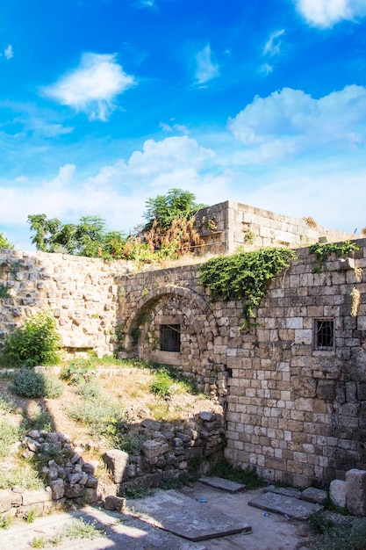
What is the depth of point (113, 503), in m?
8.578
